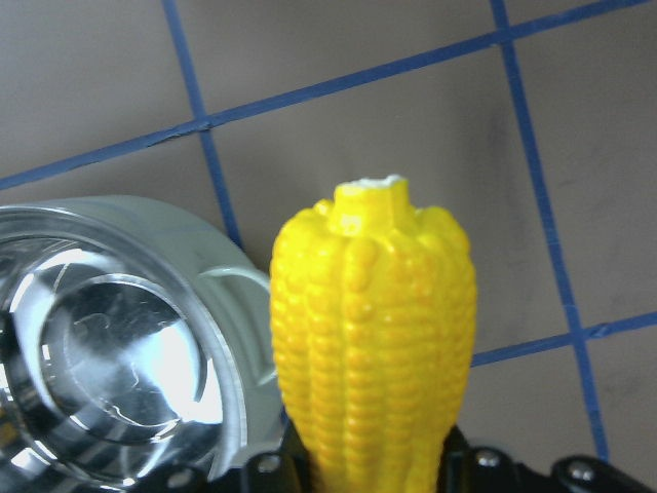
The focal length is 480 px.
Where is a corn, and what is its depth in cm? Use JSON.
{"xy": [375, 292], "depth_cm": 9.6}
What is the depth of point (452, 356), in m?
0.108
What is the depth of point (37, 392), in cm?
36.6
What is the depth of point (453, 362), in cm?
10.9
